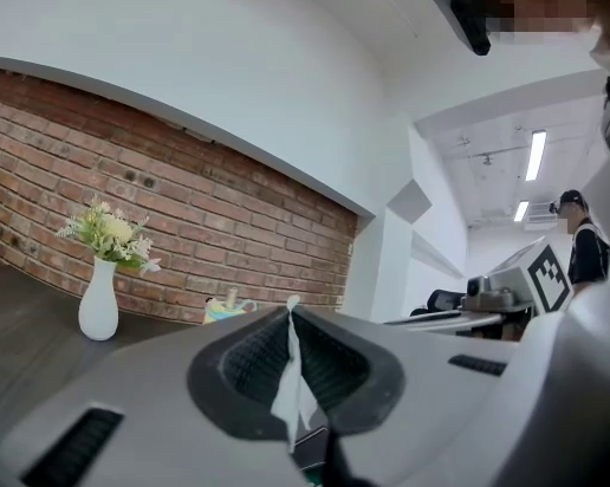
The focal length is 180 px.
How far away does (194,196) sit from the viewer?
549 mm

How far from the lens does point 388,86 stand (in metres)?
1.17

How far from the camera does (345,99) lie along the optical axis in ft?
2.82

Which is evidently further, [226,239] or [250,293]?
[250,293]

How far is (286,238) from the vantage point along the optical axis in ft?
2.64

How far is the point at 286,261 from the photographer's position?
0.81m

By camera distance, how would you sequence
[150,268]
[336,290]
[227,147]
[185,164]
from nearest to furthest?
[150,268], [185,164], [227,147], [336,290]

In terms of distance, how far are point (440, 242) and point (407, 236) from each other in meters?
1.24

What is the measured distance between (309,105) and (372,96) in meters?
0.79

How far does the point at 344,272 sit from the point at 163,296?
0.91m

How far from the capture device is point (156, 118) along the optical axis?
419mm

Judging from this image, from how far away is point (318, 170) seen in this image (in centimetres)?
73.5

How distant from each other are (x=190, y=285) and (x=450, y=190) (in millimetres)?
3845

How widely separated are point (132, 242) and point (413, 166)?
4.070ft

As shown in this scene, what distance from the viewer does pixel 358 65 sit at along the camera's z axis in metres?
0.98

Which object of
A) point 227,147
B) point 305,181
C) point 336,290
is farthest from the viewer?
point 336,290

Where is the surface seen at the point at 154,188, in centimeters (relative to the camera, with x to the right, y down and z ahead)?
(-50.5, -17.5, 45.9)

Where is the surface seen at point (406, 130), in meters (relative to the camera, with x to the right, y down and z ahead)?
(0.651, -0.683, 0.916)

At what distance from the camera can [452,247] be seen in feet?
8.24

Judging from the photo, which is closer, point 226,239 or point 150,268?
point 150,268

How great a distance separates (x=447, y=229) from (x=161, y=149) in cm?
314.6

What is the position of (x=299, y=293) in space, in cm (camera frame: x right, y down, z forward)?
(-2.4, 24.5, 86.0)

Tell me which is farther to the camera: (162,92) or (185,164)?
(185,164)
